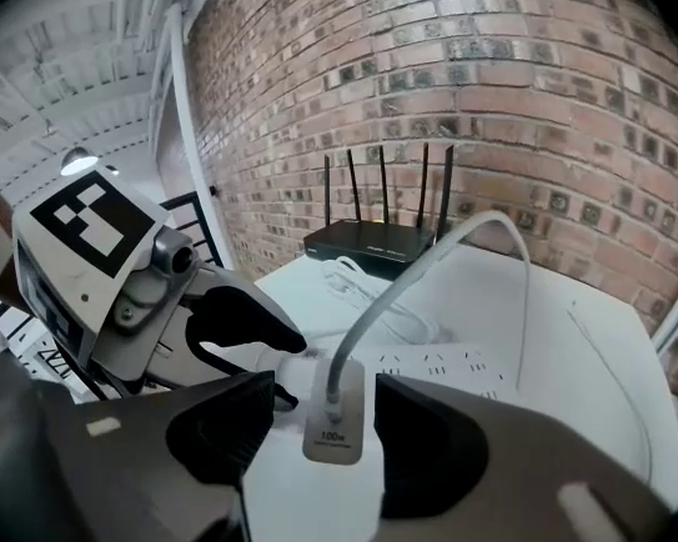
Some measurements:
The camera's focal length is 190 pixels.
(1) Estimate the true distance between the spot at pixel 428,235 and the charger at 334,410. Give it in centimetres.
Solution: 37.4 centimetres
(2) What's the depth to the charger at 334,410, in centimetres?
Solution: 7.9 centimetres
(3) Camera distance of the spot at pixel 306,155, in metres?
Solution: 0.608 metres
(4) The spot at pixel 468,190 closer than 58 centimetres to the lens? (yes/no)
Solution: Yes
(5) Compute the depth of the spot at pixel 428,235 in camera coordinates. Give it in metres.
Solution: 0.370 metres
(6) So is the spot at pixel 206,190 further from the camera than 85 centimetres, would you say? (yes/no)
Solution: Yes
